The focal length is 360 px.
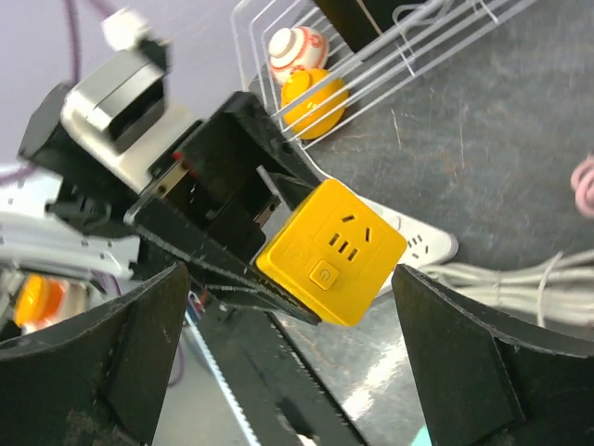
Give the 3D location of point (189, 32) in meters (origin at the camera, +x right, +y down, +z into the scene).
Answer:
(-0.205, -0.370, 0.697)

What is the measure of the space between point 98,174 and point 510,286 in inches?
14.11

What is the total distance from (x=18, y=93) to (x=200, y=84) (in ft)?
1.040

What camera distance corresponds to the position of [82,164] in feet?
0.805

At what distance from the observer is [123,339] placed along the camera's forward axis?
9.4 cm

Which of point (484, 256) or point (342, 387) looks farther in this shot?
point (342, 387)

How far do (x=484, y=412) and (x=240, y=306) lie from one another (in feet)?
0.651

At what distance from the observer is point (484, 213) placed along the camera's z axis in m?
0.393

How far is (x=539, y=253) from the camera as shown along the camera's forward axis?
0.351 m

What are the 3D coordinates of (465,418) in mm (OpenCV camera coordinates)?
(42, 48, 88)

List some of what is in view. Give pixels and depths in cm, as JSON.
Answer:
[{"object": "white power strip", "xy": [422, 246], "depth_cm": 38.6}]

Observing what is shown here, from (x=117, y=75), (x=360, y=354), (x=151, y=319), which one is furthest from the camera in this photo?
(x=360, y=354)

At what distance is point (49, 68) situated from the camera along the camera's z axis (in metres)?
0.609

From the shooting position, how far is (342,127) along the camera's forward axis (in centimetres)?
55.6

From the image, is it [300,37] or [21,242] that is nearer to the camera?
[21,242]

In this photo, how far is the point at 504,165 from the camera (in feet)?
1.301

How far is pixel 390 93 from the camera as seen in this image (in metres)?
0.520

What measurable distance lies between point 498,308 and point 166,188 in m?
0.318
